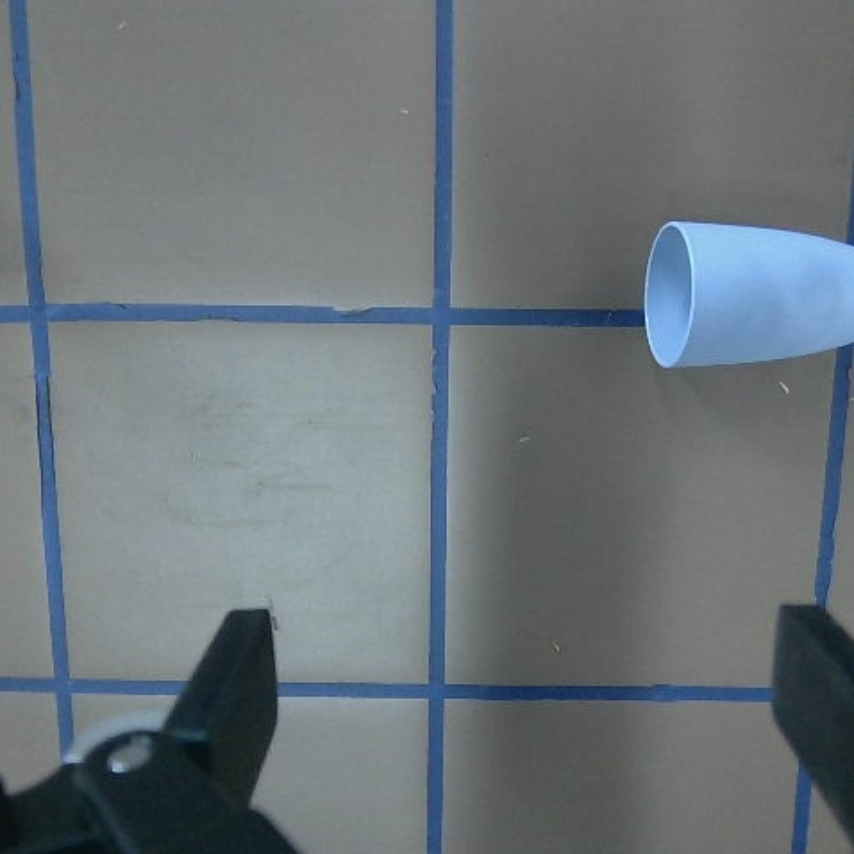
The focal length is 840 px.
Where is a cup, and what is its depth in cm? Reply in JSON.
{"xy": [736, 292], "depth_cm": 41.3}
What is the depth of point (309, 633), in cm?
52.2
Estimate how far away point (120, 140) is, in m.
0.474
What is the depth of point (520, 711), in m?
0.530
